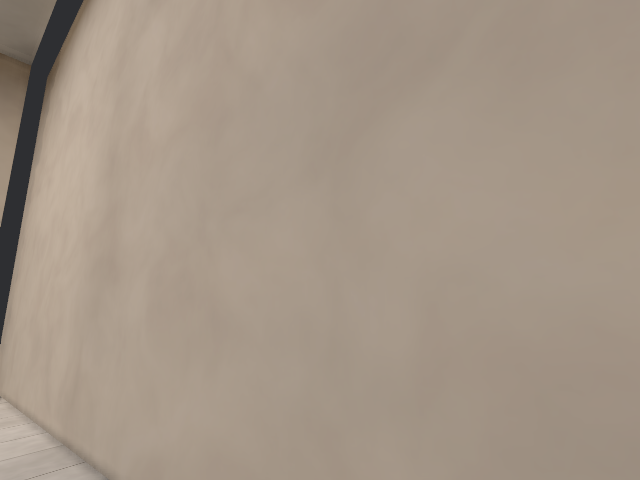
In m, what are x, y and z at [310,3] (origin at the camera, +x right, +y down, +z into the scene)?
(-0.021, -0.528, 0.731)

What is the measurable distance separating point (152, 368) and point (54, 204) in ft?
6.566

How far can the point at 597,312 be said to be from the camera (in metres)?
0.339

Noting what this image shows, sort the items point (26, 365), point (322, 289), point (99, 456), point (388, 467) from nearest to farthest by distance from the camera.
point (388, 467)
point (322, 289)
point (99, 456)
point (26, 365)

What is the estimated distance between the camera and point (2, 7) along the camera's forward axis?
281.5 cm

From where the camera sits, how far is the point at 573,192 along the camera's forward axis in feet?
1.204

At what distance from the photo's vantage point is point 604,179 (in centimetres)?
35.1

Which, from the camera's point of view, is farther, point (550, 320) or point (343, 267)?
point (343, 267)

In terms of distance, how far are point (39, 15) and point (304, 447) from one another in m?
4.129

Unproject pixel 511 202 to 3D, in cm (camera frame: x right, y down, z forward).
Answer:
(23.8, -4.7, 40.6)

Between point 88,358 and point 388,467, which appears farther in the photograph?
point 88,358

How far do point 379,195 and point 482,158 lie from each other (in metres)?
0.159

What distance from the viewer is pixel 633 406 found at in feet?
1.023

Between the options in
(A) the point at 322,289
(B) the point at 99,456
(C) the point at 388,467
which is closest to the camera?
(C) the point at 388,467

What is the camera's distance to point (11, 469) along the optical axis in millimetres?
1162

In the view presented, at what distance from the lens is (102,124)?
1.758m

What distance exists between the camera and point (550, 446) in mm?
347

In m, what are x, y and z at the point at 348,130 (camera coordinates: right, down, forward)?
(0.052, -0.201, 0.601)

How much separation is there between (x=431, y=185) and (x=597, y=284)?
225mm

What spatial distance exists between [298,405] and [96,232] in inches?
56.22

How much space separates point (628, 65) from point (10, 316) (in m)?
3.965

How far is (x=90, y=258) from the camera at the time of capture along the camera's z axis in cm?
153.5

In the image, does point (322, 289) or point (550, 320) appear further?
point (322, 289)
